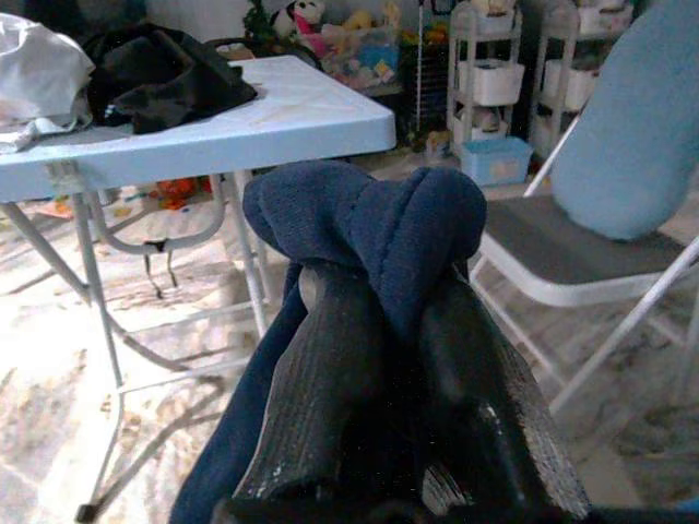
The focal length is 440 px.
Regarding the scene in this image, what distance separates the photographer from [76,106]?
534 mm

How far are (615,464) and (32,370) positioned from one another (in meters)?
1.496

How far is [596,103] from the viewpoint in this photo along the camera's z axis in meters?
0.925

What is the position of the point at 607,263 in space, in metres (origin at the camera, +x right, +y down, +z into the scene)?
(0.478, 0.009, 0.817)

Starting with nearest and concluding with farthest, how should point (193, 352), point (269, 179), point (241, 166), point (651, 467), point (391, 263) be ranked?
1. point (391, 263)
2. point (269, 179)
3. point (241, 166)
4. point (651, 467)
5. point (193, 352)

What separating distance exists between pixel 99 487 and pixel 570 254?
1052mm

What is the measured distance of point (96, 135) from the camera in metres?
0.522

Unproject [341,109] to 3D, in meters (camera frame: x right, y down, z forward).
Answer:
(-0.012, -0.194, 0.576)

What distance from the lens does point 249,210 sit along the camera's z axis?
10.0 centimetres

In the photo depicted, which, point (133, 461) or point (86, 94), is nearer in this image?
point (86, 94)

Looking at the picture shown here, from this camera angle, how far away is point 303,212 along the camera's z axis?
0.083 m

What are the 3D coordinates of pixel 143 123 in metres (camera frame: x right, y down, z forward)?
(-0.246, -0.161, 0.524)

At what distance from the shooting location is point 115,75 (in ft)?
1.897

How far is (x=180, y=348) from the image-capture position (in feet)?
4.242

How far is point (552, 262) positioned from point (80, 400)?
1.185 meters

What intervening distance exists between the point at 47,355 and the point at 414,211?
5.116ft

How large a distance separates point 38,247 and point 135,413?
511mm

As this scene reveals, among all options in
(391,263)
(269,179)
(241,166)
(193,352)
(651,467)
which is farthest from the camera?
(193,352)

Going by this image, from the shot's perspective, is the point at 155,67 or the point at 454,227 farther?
the point at 155,67

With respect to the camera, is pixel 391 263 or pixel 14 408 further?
pixel 14 408

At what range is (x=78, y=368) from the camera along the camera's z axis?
1.245m

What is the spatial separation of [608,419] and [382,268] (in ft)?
3.797

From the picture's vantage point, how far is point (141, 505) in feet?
2.933
